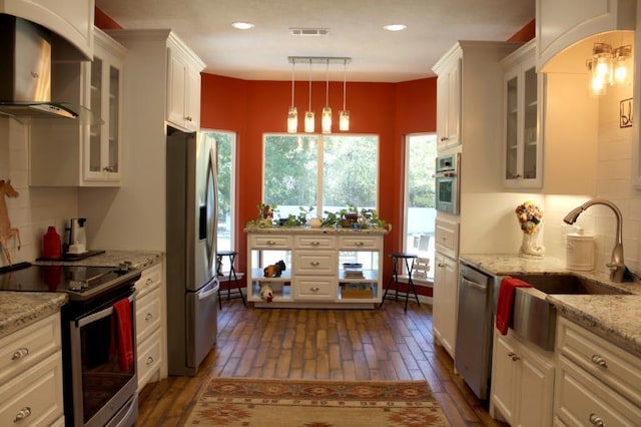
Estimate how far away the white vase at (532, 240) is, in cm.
360.7
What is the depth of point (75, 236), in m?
3.299
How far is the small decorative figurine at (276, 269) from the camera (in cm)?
573.4
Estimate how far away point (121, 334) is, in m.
2.609
